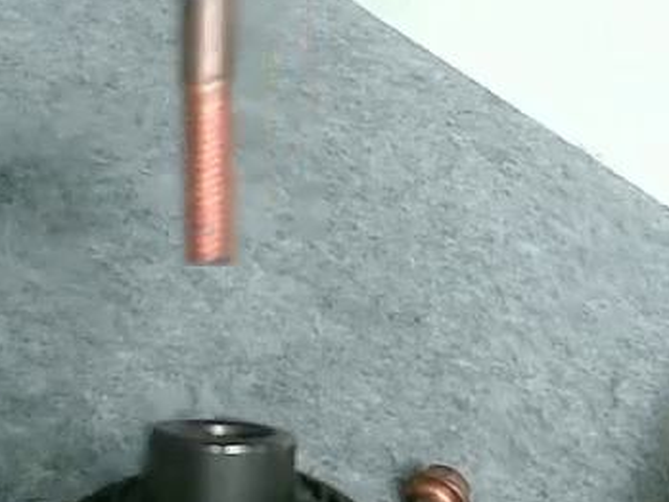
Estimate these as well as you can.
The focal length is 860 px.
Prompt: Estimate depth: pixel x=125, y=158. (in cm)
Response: The depth of pixel x=125, y=158 is 34 cm.

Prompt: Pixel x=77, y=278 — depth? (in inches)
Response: The z-distance from the camera to pixel x=77, y=278 is 11 in.

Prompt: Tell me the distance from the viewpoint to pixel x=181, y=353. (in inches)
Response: Pixel x=181, y=353 sits 11 in from the camera.

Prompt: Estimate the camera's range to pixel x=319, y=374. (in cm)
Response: Measured from the camera, pixel x=319, y=374 is 28 cm away.

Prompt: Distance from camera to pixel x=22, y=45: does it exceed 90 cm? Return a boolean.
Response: false

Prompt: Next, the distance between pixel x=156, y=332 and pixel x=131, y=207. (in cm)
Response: The Euclidean distance from pixel x=156, y=332 to pixel x=131, y=207 measures 6 cm.

